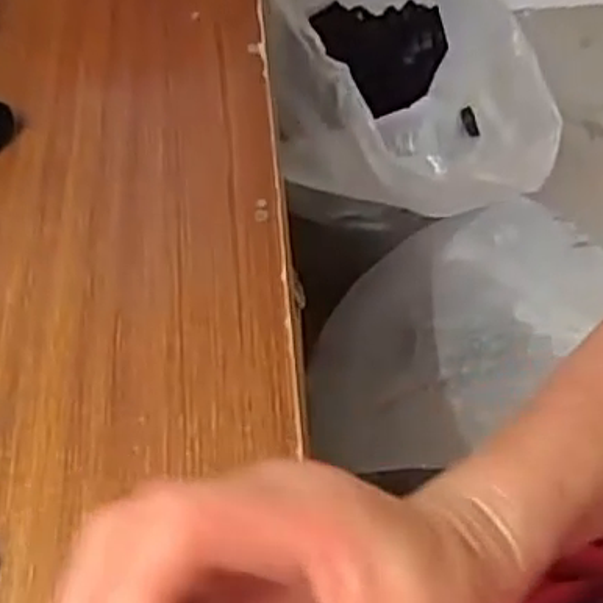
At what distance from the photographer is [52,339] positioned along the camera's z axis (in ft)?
1.501

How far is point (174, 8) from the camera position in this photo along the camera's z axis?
631 mm

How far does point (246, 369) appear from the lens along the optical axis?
0.440 m

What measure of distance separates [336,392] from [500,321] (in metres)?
0.207

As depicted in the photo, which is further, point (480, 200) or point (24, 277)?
point (480, 200)

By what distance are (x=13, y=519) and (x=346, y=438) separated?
462 mm

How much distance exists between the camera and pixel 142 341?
1.490 ft

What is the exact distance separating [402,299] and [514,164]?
0.155 metres

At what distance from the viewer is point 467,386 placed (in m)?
0.690

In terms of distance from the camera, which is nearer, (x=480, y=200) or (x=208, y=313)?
(x=208, y=313)

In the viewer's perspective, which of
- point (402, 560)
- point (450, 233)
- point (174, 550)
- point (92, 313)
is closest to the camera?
point (174, 550)

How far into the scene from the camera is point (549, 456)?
0.322 m

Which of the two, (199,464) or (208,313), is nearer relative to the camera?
(199,464)

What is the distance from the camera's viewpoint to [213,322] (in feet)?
1.515

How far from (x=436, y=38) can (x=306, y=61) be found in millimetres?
399

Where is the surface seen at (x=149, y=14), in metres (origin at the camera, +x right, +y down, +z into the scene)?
(-0.106, -0.197, 0.634)

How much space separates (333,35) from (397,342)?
0.505 m

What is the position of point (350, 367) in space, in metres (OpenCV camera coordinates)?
(0.046, 0.064, 0.847)

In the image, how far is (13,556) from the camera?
15.13 inches

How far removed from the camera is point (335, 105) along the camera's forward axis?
76.0 cm

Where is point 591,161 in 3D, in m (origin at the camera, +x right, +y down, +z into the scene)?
(0.485, -0.231, 1.550)

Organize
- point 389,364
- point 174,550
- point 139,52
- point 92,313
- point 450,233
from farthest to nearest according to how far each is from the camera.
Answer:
point 450,233 > point 389,364 > point 139,52 > point 92,313 > point 174,550

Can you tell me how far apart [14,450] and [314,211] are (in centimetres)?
54.3
